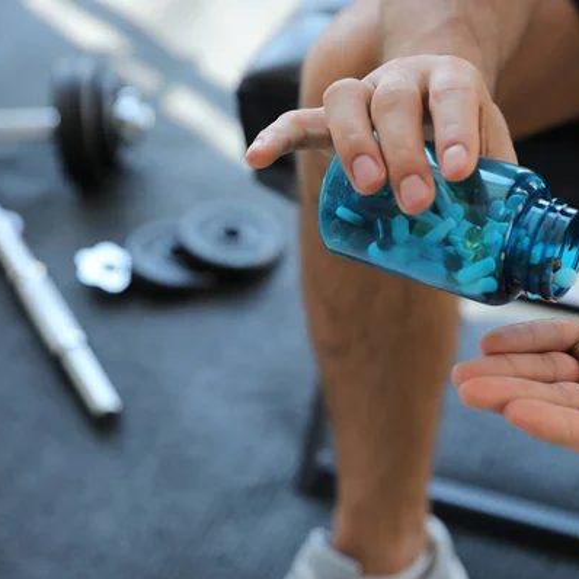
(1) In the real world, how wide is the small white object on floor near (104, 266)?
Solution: approx. 0.06 meters
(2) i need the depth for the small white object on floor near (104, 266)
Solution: approx. 1.45 meters
